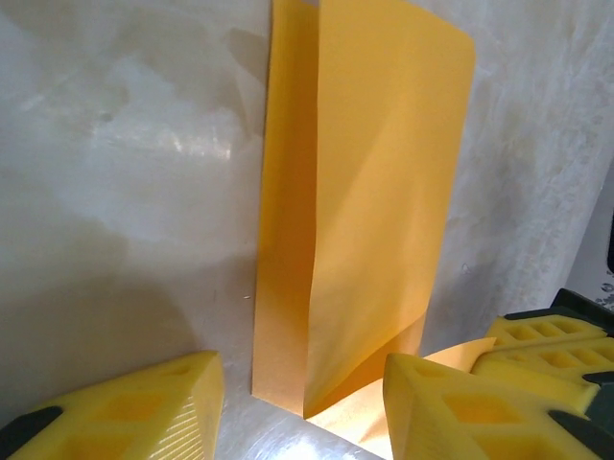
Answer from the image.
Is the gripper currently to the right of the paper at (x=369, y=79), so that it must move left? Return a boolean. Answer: false
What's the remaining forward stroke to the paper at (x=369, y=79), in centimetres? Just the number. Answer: 3.3
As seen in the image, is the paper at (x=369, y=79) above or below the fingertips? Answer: above
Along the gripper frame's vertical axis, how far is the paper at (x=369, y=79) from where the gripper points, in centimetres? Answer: up 6.5
